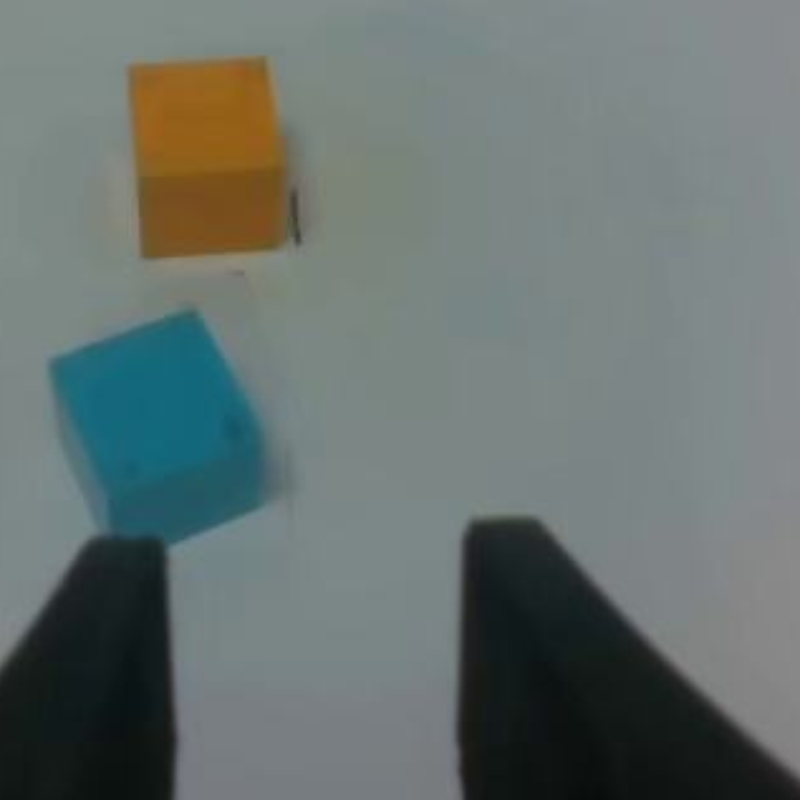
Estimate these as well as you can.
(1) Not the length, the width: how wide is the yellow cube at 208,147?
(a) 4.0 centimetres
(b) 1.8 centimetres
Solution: (a) 4.0 centimetres
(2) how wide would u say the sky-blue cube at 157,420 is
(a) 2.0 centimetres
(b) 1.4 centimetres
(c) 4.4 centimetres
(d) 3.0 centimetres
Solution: (c) 4.4 centimetres
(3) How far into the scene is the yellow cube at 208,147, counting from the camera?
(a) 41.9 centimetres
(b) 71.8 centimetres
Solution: (a) 41.9 centimetres
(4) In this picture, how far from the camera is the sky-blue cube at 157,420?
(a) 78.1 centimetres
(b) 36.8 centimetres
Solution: (b) 36.8 centimetres
